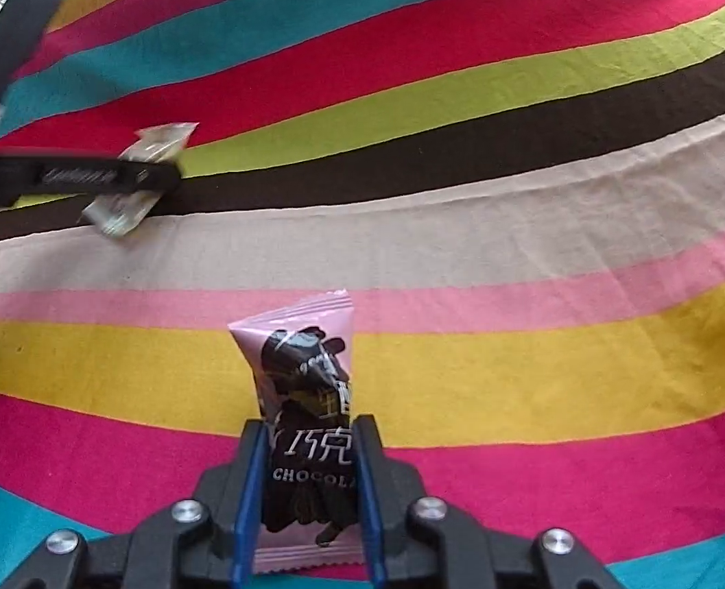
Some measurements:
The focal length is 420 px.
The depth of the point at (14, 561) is 9 cm.
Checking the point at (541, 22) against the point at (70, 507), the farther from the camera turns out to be the point at (541, 22).
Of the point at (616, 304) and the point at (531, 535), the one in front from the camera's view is the point at (531, 535).
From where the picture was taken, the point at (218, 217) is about 22 cm away.
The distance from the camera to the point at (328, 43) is 26 cm.
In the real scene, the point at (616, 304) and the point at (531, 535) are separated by 10 cm, point to point.
